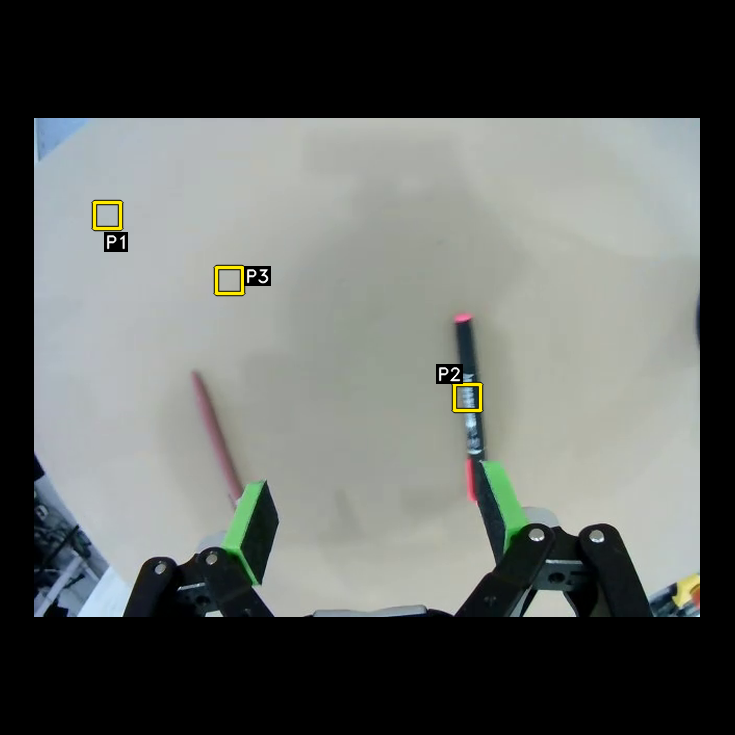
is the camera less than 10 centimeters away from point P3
nope
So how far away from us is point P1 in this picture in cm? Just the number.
18.9
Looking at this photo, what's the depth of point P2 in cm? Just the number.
21.7
